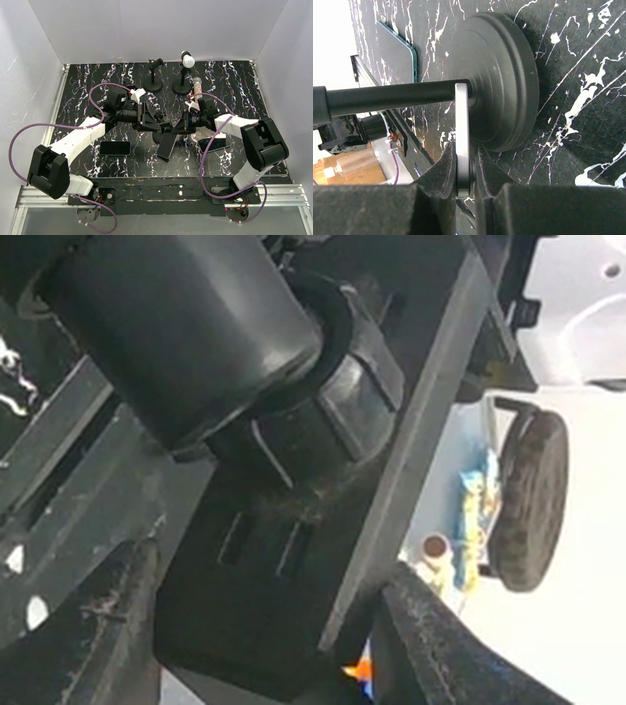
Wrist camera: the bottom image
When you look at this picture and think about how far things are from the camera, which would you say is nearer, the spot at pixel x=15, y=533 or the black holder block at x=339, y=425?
black holder block at x=339, y=425

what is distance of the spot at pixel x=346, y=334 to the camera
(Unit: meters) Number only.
0.12

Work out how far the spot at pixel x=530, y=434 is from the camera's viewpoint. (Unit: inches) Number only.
70

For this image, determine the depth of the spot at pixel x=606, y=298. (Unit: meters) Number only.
0.46

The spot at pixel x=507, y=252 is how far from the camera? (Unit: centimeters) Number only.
49

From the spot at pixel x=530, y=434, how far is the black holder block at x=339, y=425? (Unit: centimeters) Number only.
170

